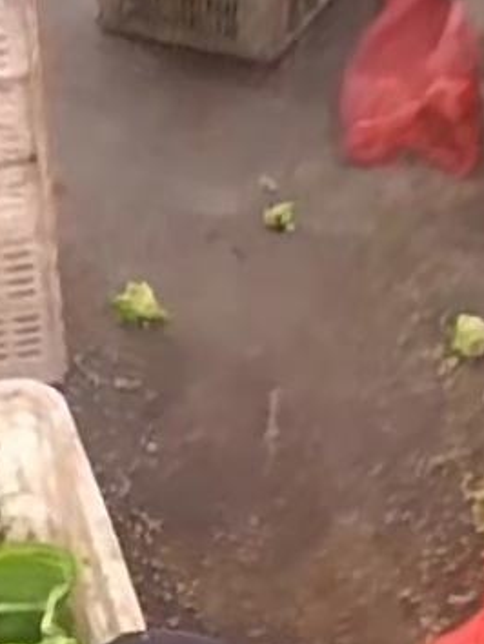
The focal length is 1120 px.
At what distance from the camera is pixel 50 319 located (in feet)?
3.981

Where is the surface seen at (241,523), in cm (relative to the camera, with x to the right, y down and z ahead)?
(0.0, 20.3, 112.5)

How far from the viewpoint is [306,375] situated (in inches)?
52.34

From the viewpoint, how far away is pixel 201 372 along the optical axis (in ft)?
4.419

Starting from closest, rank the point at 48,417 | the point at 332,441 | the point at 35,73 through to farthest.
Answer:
the point at 48,417 → the point at 35,73 → the point at 332,441

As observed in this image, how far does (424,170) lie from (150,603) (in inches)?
37.30

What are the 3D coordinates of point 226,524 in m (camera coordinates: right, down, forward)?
(-0.015, 0.204, 1.120)

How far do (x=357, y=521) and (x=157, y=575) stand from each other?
21.6 centimetres

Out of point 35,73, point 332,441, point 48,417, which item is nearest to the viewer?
point 48,417

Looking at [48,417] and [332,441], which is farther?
[332,441]

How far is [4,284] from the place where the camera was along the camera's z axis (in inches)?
46.75

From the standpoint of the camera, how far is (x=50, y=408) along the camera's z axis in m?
0.849

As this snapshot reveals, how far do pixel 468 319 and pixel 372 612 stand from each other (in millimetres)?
423

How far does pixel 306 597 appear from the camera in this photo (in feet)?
3.466

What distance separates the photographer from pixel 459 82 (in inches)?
70.39

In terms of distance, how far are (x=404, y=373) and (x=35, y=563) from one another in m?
0.630

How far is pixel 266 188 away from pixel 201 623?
823mm

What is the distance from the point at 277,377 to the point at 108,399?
19.9 centimetres

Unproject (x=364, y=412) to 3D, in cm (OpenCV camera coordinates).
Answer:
(13.5, 10.0, 124.4)

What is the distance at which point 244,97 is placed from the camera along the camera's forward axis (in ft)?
7.060

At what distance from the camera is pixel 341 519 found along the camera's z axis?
1128 millimetres
